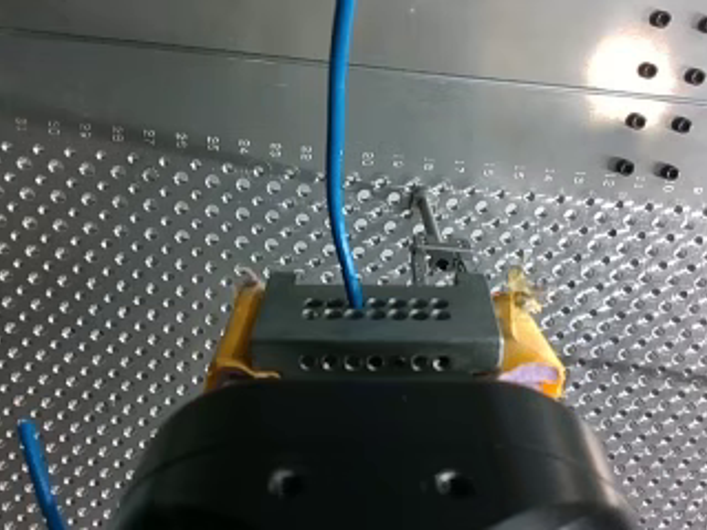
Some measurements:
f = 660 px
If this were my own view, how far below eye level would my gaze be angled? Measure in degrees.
69 degrees
